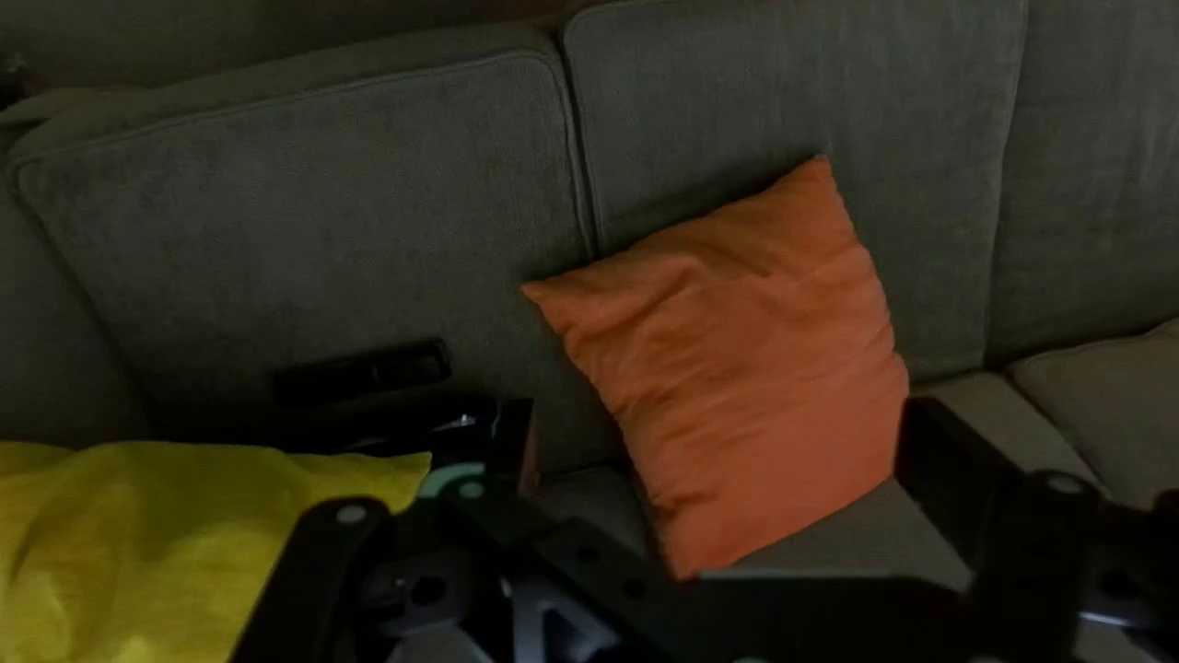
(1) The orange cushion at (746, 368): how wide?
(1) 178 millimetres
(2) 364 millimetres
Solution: (2) 364 millimetres
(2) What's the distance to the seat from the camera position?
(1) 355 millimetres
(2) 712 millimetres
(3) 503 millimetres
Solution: (2) 712 millimetres
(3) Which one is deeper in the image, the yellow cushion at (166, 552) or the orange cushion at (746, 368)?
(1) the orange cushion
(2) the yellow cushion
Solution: (1) the orange cushion
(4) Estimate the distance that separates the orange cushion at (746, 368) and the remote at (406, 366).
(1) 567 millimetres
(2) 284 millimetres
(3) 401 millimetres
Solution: (3) 401 millimetres
